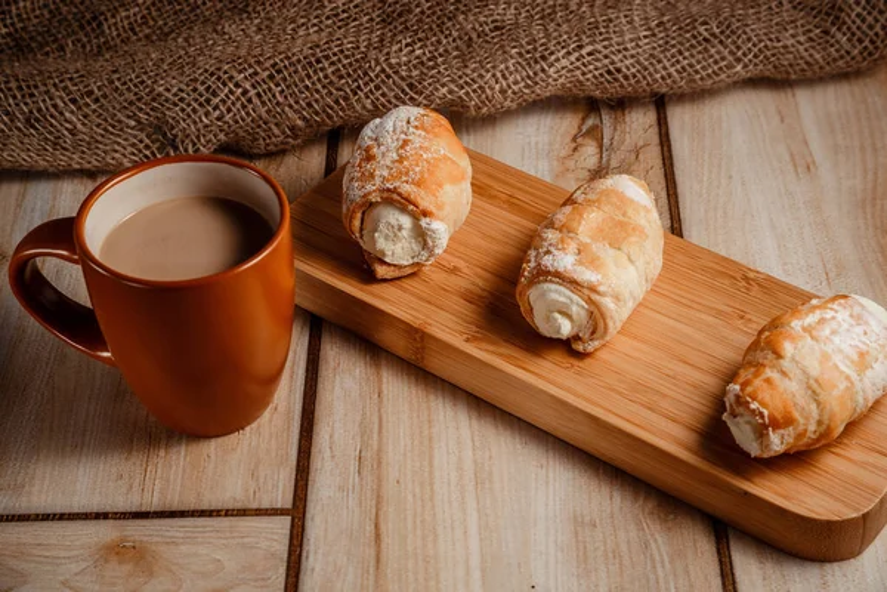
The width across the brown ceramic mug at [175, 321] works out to 95 millimetres.
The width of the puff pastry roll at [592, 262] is 52 millimetres.
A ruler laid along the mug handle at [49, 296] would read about 62 millimetres.
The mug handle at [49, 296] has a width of 28 millimetres.
